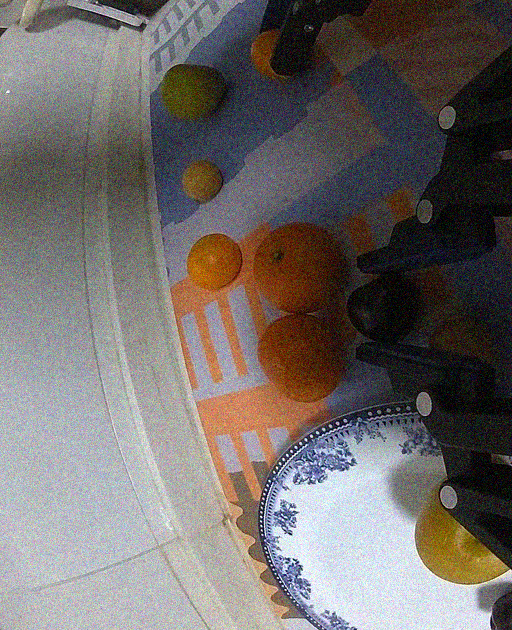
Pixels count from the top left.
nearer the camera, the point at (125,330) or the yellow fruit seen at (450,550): The yellow fruit seen at (450,550).
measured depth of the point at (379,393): 12.9 cm.
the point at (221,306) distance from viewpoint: 19.9 cm.
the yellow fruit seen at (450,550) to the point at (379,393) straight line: 7.7 cm.
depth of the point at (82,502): 16.7 cm.
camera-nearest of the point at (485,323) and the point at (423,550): The point at (423,550).
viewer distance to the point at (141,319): 24.0 cm.
